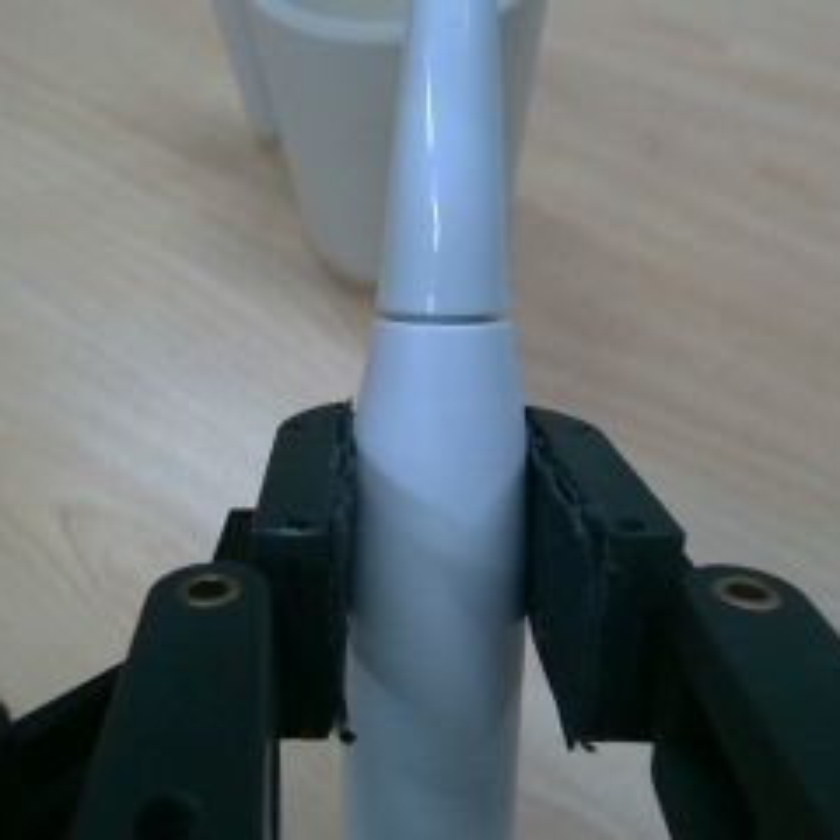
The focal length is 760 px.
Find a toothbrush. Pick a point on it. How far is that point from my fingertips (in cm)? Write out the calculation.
Where the fingertips would meet: pixel (430, 463), depth ~ 11.2 cm
Toothbrush: pixel (439, 407), depth ~ 8.6 cm
Forward = object depth - fingertip depth = 8.6 - 11.2 = -2.6 cm
Right of the fingertips ~ -0.1 cm
Down from the fingertips ~ -0.8 cm
Straight-line distance = sqrt(forward**2 + right**2 + down**2) = sqrt((-2.6)**2 + (-0.1)**2 + (-0.8)**2) = 2.7 cm
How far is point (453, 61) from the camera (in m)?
0.086
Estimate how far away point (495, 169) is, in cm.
8.8
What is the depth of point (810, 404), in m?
0.218
